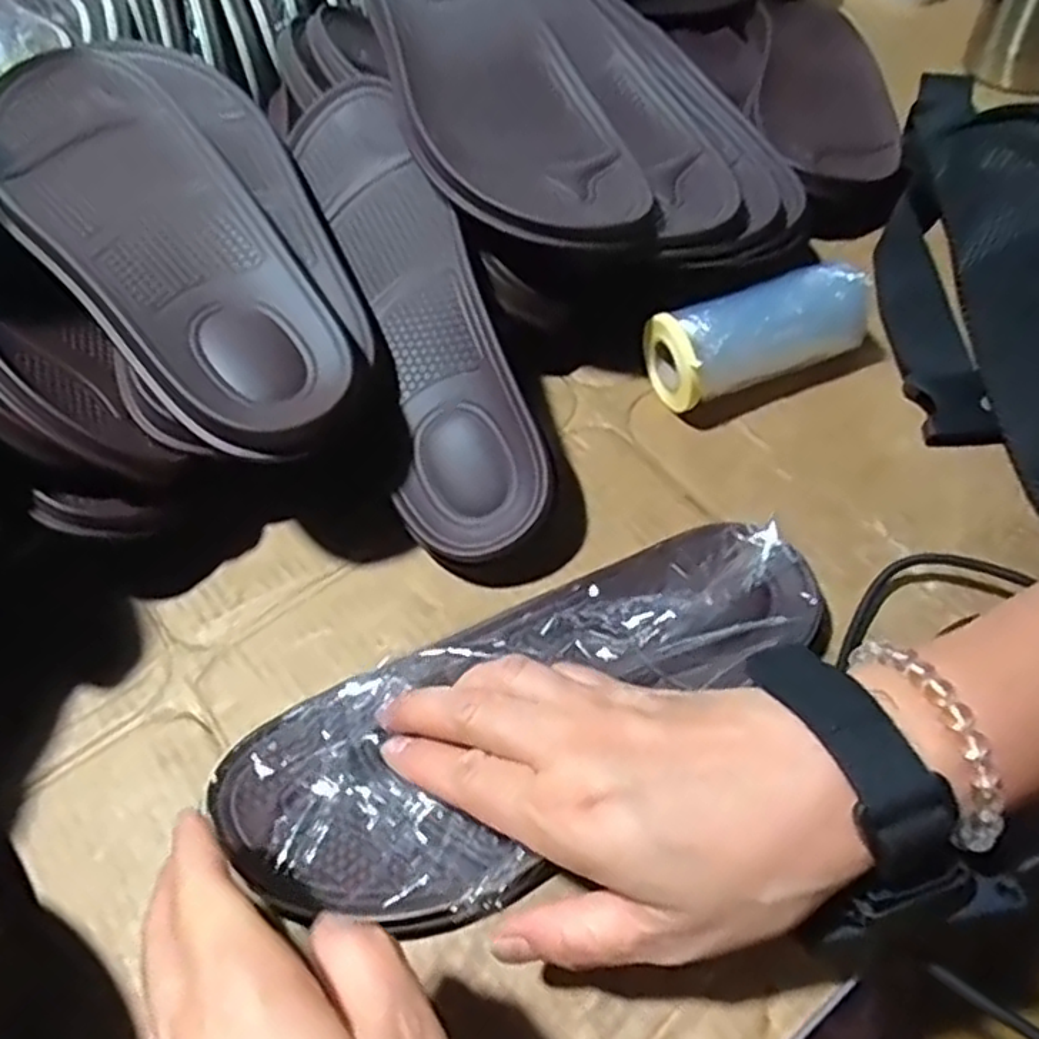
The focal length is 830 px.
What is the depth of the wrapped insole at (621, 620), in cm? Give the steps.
Edges: (237, 875), (827, 607)
Actual span ≈ 25.7 cm
Apparent span = √((827 - 237)² + (875 - 607)²) = 648 px
Distance from the camera = focal length · actual span / apparent span = 830 · 25.7 / 648 = 32.9 cm
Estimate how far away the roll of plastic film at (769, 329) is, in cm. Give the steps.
Edges: (646, 371), (869, 299)
Actual span ≈ 12.0 cm
Apparent span = √((869 - 646)² + (371 - 299)²) = 234 px
Distance from the camera = focal length · actual span / apparent span = 830 · 12.0 / 234 = 42.6 cm
